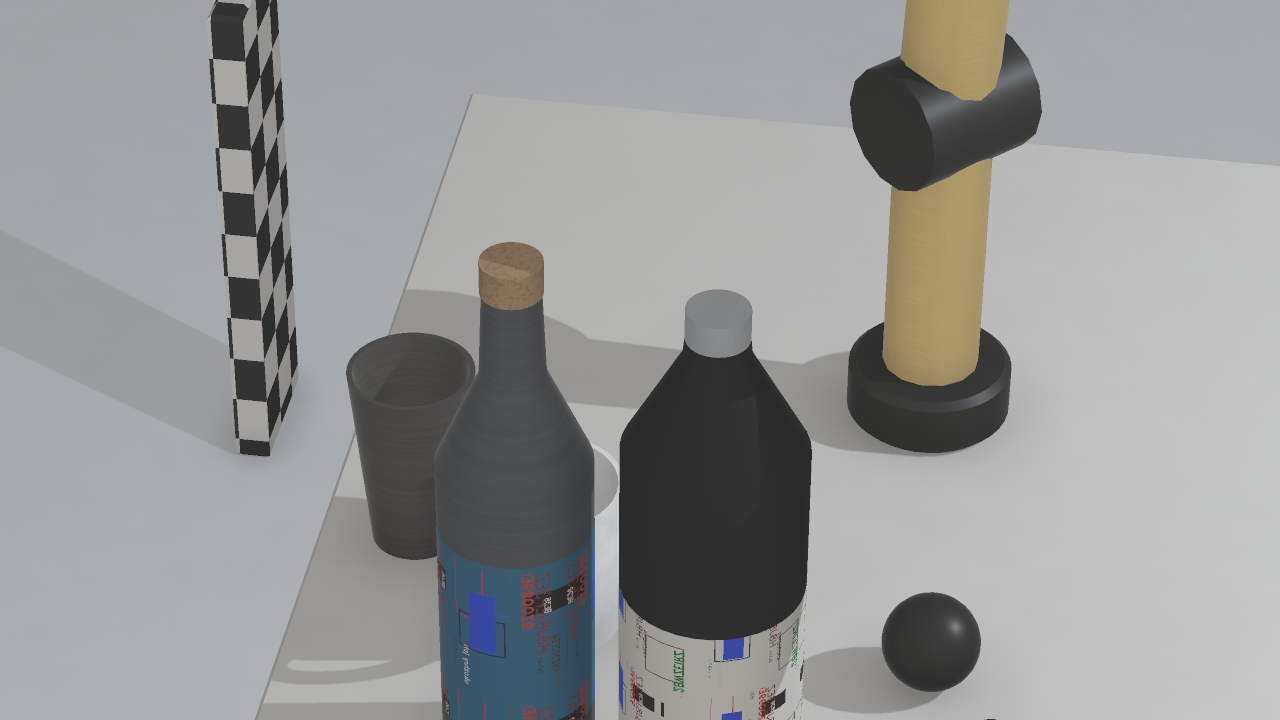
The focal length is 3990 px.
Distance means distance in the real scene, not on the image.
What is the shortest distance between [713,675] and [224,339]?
1.932 metres

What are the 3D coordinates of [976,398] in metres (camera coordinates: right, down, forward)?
(0.184, 0.021, 2.180)

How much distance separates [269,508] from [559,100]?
2.319 ft

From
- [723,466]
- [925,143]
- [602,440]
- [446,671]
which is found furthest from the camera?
[602,440]

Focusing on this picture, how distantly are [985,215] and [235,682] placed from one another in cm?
135.2

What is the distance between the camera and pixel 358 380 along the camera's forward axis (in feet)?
6.850

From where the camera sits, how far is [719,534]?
179.4 cm

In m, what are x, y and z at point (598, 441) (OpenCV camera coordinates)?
(-0.023, 0.045, 2.202)

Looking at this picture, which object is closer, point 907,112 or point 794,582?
point 794,582

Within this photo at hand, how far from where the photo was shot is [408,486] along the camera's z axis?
2083 millimetres

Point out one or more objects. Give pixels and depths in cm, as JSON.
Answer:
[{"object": "bottle", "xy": [713, 533], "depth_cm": 179.3}, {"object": "ball", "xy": [931, 642], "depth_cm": 200.4}]

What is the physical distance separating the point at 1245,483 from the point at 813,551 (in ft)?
0.805

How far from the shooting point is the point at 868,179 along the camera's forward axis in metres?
2.411

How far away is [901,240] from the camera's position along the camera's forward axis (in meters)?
2.142

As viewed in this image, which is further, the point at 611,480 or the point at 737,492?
the point at 611,480

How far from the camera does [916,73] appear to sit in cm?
207.3

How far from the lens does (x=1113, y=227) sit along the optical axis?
237.1 cm

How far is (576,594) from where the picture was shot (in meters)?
1.906
